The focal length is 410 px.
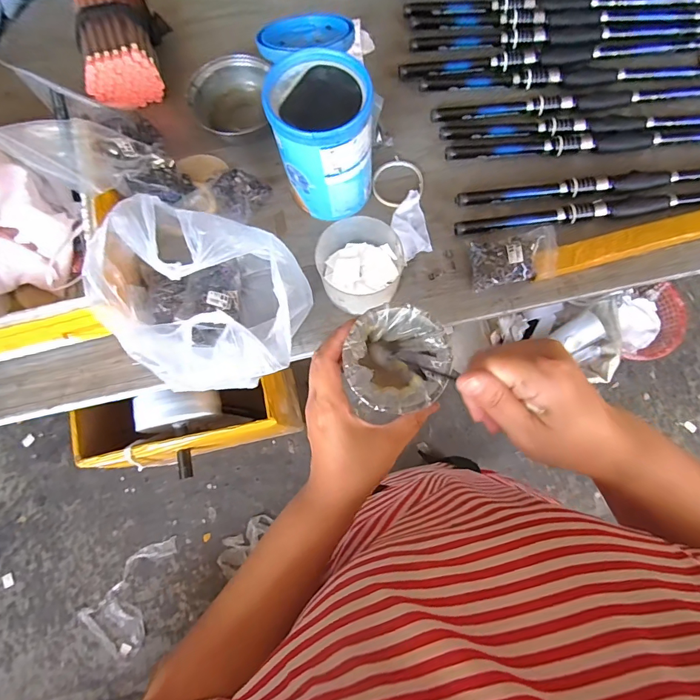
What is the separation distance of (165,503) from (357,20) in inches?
52.94

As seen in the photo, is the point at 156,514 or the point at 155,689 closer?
the point at 155,689

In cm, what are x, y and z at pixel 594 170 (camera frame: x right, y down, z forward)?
(38.4, -28.0, 61.2)

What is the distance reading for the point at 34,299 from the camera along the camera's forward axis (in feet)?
1.906

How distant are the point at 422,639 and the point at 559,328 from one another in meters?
0.928

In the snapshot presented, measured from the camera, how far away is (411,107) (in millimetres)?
660

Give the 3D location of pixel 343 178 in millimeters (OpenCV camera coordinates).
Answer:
(-7, -227, 542)

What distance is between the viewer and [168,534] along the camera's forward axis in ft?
4.179

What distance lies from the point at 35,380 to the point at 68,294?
127 millimetres

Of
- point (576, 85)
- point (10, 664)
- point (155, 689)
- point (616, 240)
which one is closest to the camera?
point (155, 689)

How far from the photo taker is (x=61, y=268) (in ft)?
1.855

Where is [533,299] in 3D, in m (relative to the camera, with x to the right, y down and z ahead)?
(0.273, -0.075, 0.586)

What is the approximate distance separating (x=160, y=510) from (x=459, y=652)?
1.336 metres

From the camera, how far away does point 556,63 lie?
0.665 m

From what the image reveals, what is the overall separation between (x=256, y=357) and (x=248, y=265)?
168 millimetres

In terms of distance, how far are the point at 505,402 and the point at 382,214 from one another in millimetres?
465

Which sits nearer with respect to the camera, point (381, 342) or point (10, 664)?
point (381, 342)

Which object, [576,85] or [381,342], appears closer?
[381,342]

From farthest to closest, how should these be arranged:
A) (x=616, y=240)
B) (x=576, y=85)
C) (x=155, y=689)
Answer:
(x=576, y=85), (x=616, y=240), (x=155, y=689)

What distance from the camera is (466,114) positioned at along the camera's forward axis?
2.135 feet

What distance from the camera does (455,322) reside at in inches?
23.09

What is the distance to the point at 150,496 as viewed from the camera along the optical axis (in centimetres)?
131.2

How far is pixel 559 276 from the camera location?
0.569 meters
